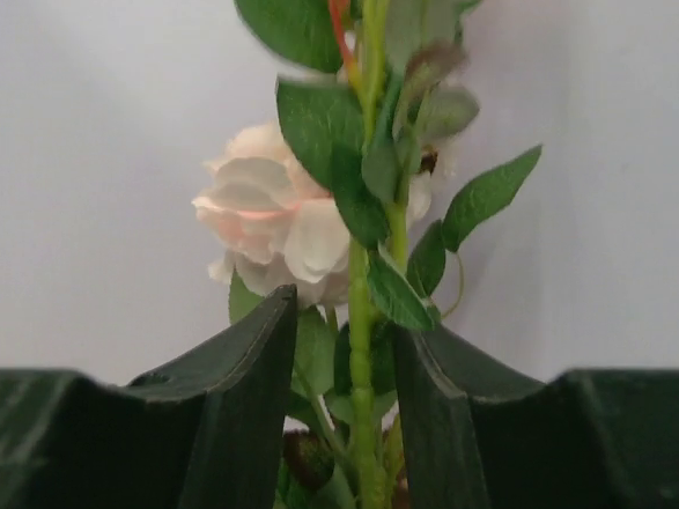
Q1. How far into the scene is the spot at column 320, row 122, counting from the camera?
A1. ~4.7 in

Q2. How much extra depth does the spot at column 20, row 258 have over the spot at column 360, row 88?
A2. ~8.5 in

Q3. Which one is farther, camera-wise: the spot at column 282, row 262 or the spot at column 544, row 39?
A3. The spot at column 544, row 39

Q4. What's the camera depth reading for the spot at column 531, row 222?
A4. ~7.8 in

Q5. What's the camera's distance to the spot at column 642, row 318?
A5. ~7.3 in

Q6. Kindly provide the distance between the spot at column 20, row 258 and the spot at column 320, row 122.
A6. ~12.8 in

